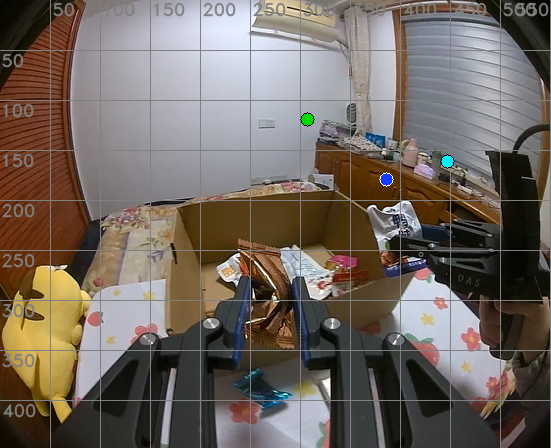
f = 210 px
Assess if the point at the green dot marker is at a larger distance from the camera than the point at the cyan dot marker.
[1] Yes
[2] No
1
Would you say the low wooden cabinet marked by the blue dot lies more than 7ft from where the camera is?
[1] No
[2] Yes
1
